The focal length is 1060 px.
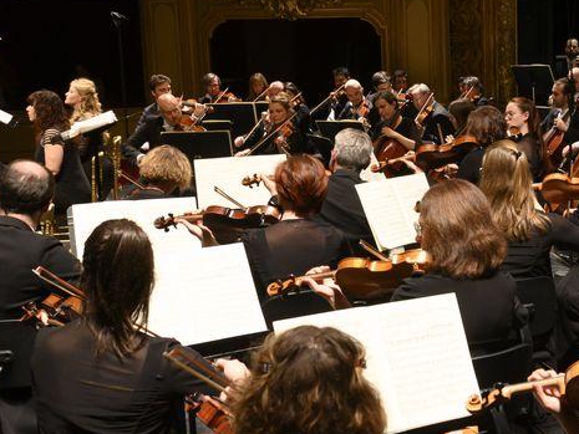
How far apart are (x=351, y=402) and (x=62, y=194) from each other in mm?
5234

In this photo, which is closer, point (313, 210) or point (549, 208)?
point (313, 210)

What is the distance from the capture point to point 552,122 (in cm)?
943

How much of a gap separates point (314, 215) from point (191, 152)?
4103 mm

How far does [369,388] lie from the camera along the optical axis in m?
2.16

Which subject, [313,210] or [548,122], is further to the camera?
[548,122]

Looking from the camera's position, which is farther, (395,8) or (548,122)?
(395,8)

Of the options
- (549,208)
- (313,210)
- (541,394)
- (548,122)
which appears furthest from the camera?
(548,122)

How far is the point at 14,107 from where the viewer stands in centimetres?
1530

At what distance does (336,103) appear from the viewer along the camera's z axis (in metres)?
11.5

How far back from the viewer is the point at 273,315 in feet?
13.2

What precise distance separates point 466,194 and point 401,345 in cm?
106

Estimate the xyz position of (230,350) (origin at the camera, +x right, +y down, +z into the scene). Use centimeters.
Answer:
(-21, 50, 401)

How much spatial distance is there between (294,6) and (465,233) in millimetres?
10542

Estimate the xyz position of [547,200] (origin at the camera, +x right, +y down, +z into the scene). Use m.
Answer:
(1.63, -0.10, 6.53)

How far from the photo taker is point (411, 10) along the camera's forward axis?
13.9 metres

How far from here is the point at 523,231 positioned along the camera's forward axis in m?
4.77

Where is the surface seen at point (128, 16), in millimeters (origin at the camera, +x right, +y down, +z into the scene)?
(-2252, -2862, 15706)

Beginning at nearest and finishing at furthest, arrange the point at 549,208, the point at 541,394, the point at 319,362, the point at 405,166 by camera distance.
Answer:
the point at 319,362 → the point at 541,394 → the point at 549,208 → the point at 405,166

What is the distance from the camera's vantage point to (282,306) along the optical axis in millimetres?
4038

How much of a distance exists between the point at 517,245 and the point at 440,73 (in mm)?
9543

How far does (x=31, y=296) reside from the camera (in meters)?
4.48

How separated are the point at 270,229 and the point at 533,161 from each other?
3379mm
